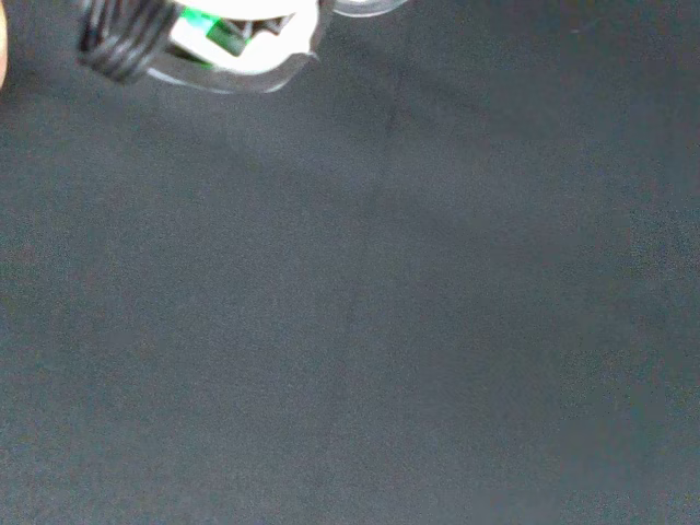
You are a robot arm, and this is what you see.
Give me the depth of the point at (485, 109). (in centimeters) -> roughly 40.0 cm
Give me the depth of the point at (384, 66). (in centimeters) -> roughly 37.0 cm
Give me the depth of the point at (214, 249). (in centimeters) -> roughly 31.1 cm
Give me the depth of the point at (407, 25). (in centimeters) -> roughly 38.1 cm
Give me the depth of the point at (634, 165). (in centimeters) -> roughly 45.6 cm
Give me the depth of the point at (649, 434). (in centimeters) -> roughly 42.7 cm
